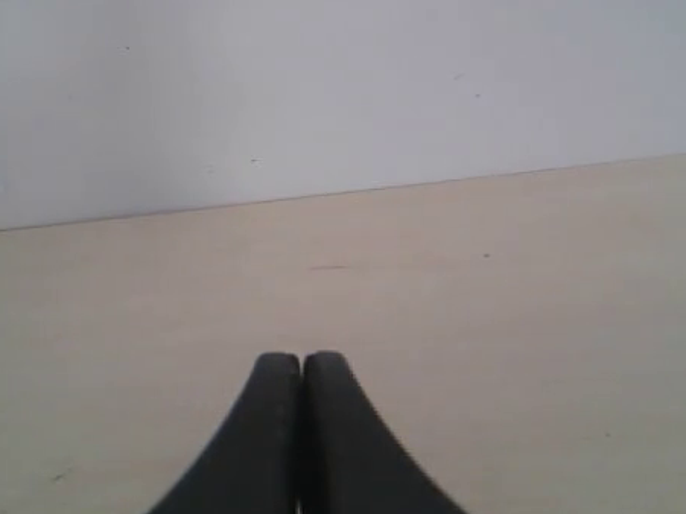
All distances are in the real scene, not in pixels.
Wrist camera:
The spot at (455, 128) and the spot at (279, 218) sit about 17.8 cm from each other.
The spot at (315, 304) appears at a camera distance of 54.1 cm.
Measured from the camera, the spot at (455, 128) is 67.3 cm away.
In the real scene, the spot at (583, 423) and the spot at (493, 35) are separated by 34.9 cm, point to point.
The distance of the spot at (315, 304) from the spot at (263, 297) is about 4.3 cm.
Of the spot at (583, 423) and the spot at (279, 218), the one in front from the camera's view is the spot at (583, 423).
The depth of the spot at (489, 195) is 66.2 cm.
